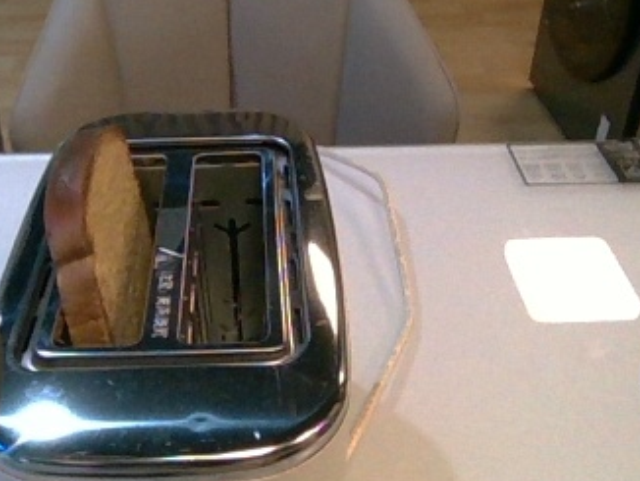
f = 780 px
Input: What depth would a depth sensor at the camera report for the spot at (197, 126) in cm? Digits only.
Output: 44.5
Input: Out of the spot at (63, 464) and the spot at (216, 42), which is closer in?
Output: spot at (63, 464)
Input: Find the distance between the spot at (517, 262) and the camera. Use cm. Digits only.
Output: 66.4
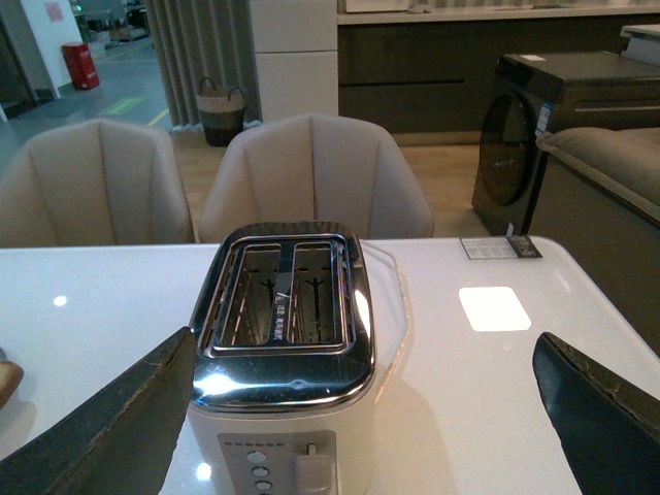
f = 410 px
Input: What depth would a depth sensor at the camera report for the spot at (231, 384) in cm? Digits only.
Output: 28.1
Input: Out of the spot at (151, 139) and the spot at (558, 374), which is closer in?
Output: spot at (558, 374)
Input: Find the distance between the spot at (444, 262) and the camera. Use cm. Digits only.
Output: 73.2
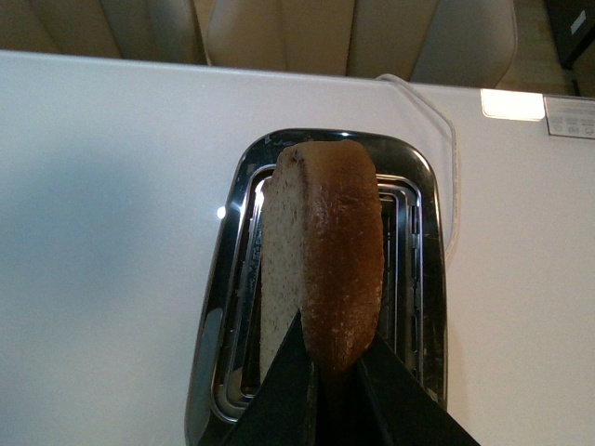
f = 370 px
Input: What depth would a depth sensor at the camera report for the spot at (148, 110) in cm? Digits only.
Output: 54.0
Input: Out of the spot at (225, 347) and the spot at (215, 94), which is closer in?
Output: spot at (225, 347)
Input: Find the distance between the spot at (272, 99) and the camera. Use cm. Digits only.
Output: 54.3
